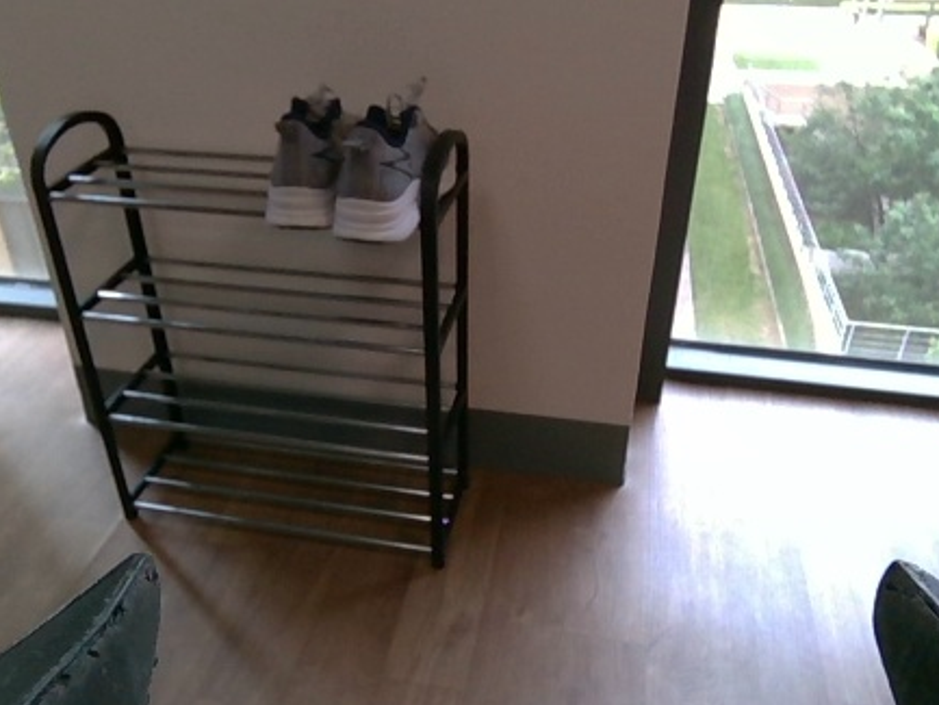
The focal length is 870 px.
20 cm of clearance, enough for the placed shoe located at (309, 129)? Yes.
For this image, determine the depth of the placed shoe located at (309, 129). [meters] 0.925 m.
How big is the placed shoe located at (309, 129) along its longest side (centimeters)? 14.4 cm.
